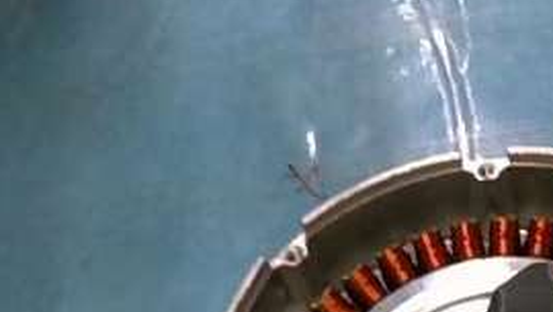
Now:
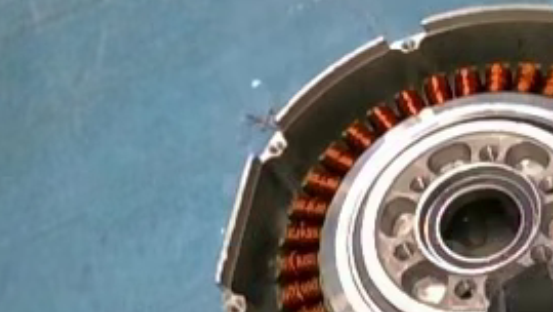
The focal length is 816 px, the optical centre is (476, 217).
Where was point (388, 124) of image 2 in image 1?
[434, 262]
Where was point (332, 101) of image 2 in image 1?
[376, 211]
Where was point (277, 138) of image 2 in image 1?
[299, 242]
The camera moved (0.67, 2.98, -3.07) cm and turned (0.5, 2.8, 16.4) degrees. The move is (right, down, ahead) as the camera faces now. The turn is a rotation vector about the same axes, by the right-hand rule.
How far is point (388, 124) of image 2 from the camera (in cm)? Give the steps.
In image 1: (434, 262)
Lens distortion: small
Corrected for the turn = (434, 262) rotated by (-0.5, -2.8, -16.4) degrees = (410, 285)
Disparity in y = 285 − 124 = 161 px
Pixels from centre = 285 − 217 = 68 px
Depth = (focal length × move down − pixels from centre × move ahead) ÷ disparity = (816 × 2.98 − 68 × (-3.07)) ÷ 161 = (2431.68 − (-208.76)) ÷ 161 = 2640.44 ÷ 161 = 16.4 cm
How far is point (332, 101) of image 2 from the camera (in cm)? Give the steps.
In image 1: (376, 211)
Lens distortion: small
Corrected for the turn = (376, 211) rotated by (-0.5, -2.8, -16.4) degrees = (339, 252)
Disparity in y = 252 − 101 = 151 px
Pixels from centre = 252 − 217 = 35 px
Depth = (focal length × move down − pixels from centre × move ahead) ÷ disparity = (816 × 2.98 − 35 × (-3.07)) ÷ 151 = (2431.68 − (-107.45)) ÷ 151 = 2539.13 ÷ 151 = 16.8 cm
